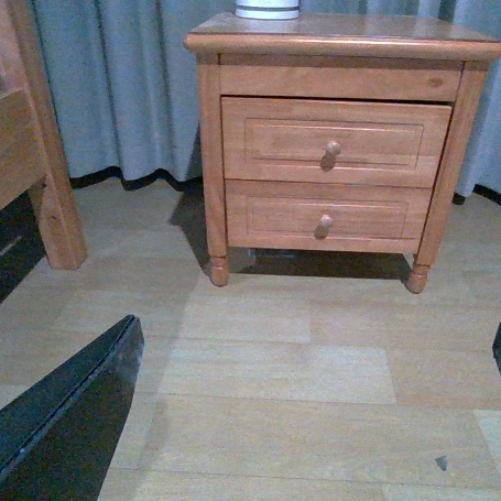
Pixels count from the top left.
width of the drawer at (283,140)?
1: 5.3 inches
2: 2.8 inches
1
Roughly how long would you say the drawer at (283,140) is?
1: 14.1 inches
2: 22.9 inches
1
